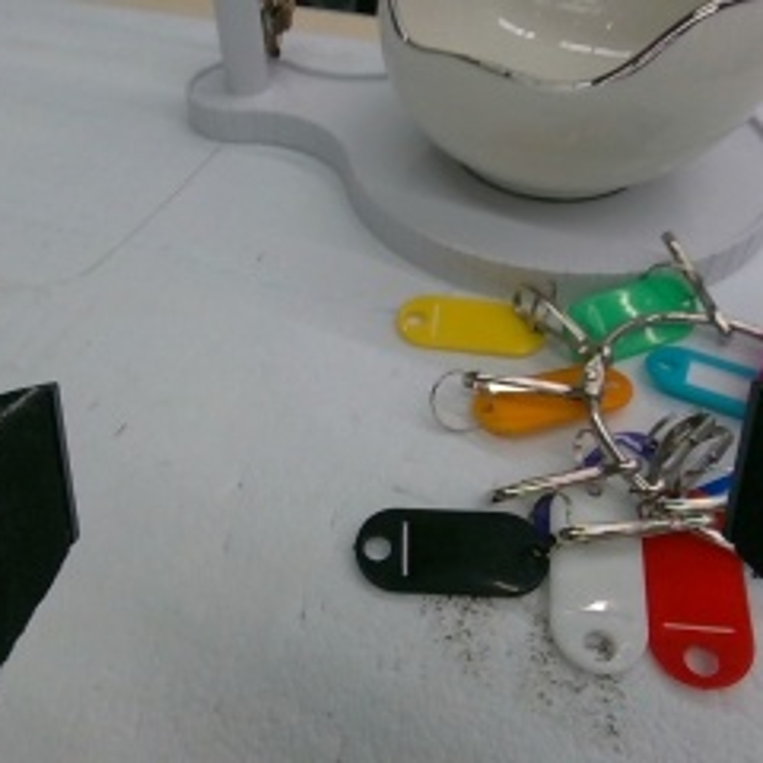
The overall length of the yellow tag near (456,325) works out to 0.04 m.
